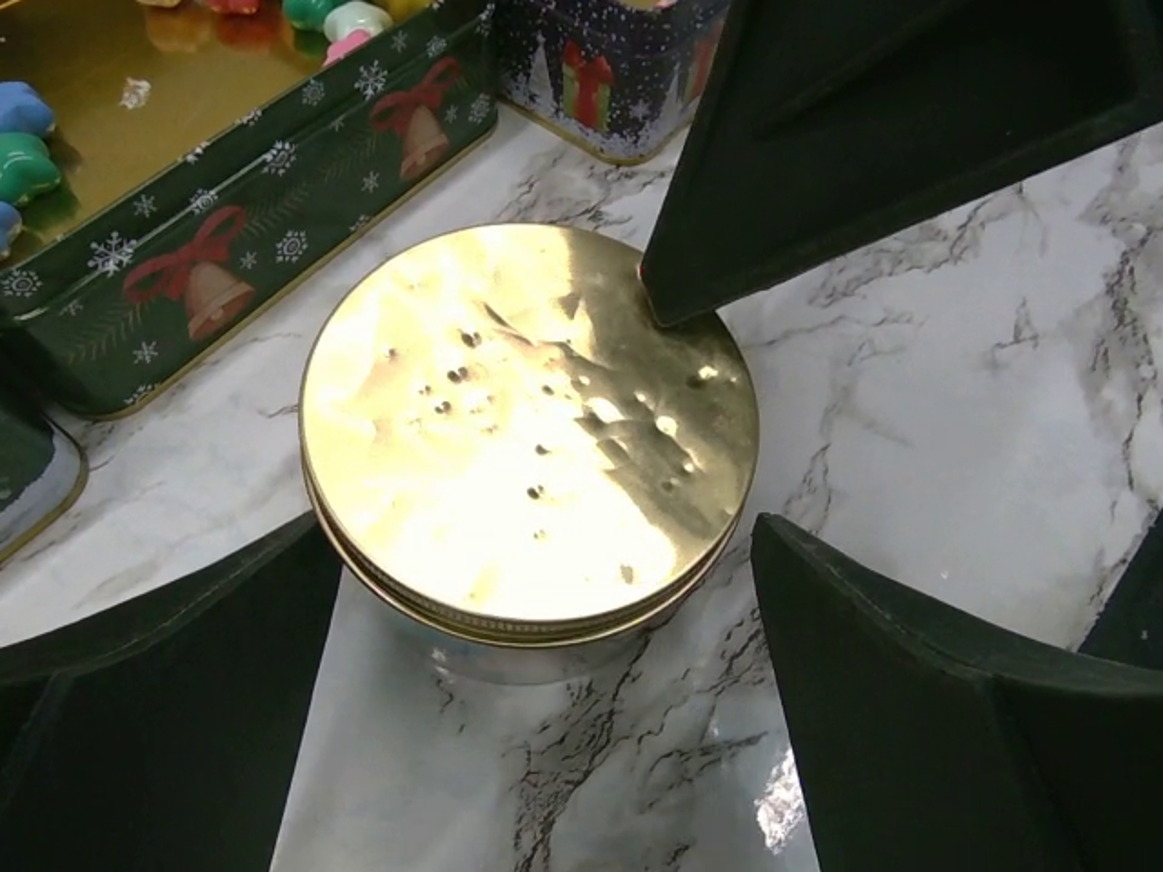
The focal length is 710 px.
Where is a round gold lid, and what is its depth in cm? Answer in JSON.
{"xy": [527, 455], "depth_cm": 12.2}
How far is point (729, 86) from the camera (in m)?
0.11
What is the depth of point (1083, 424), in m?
0.21
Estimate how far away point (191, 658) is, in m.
0.09
